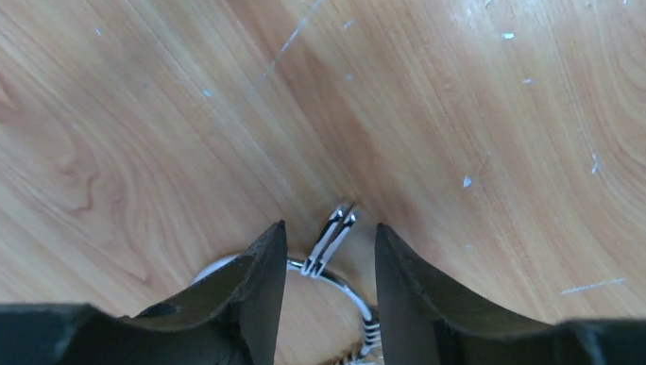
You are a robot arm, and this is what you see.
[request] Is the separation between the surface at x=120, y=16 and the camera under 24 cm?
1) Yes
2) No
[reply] 1
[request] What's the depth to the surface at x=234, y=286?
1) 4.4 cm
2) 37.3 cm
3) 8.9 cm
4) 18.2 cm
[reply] 3
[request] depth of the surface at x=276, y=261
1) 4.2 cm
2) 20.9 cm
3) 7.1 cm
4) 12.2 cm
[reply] 4
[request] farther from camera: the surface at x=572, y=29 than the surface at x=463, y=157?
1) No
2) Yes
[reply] 1
